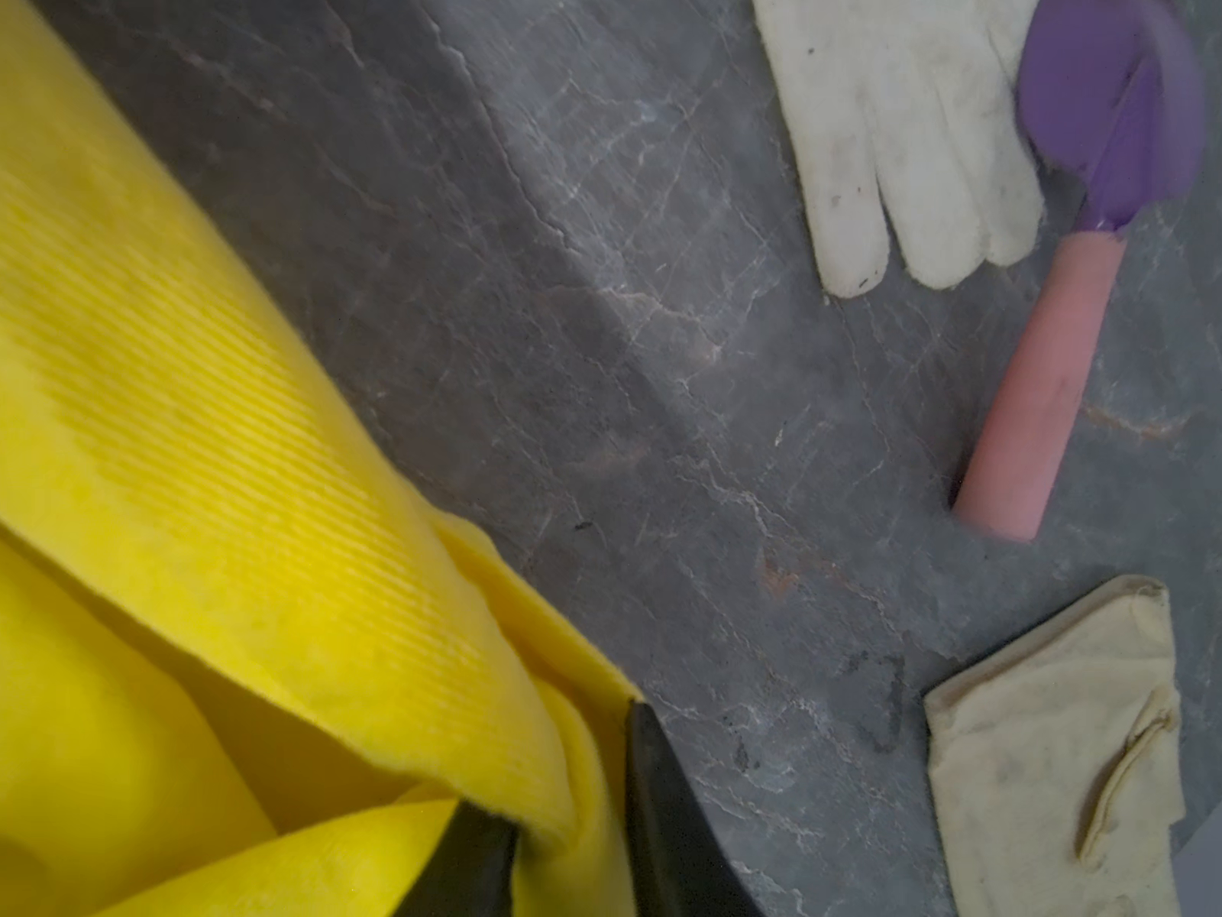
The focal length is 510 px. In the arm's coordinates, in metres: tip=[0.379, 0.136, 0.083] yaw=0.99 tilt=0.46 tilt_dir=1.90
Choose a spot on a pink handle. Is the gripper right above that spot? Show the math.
Pink handle: pixel (1051, 380)
Spot straight below the gripper: (509, 594)
Offset right in the image ≈ 0.185 m
Offset up in the image ≈ 0.064 m
Image right, in the arm's axes = (cos(yaw), sin(yaw)) = (cos(0.99), sin(0.99)) = (0.549, 0.836)
Image up, in the arm's axes = (-sin(yaw), cos(yaw)) = (-0.836, 0.549)
Move = offset right × image right + offset up × image up = 0.185 × (0.549, 0.836) + 0.064 × (-0.836, 0.549) = (0.048, 0.190) m
Goal = tip + move = (0.379, 0.136) + (0.048, 0.190) = (0.427, 0.326) m
Length of the move = √(0.048² + 0.190²) = 0.196 m
Lined up (within 0.02 m)? 0.196 ≥ 0.02, so no
